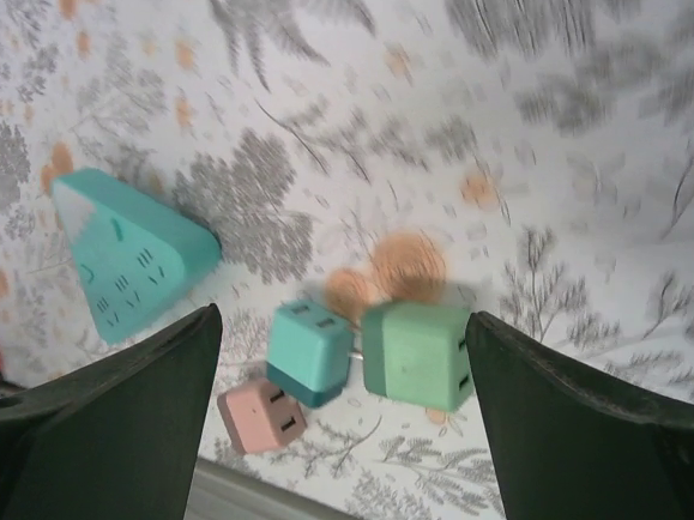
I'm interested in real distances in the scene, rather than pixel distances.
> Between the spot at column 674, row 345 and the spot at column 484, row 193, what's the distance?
About 8.7 cm
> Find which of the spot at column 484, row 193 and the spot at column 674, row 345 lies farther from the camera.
The spot at column 484, row 193
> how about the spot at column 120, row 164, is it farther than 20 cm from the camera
Yes
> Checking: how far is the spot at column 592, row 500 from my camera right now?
About 7.2 cm
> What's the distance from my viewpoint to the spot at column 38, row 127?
About 44.5 cm
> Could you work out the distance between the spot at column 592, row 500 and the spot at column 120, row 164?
About 38.2 cm
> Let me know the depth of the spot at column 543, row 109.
About 17.3 cm
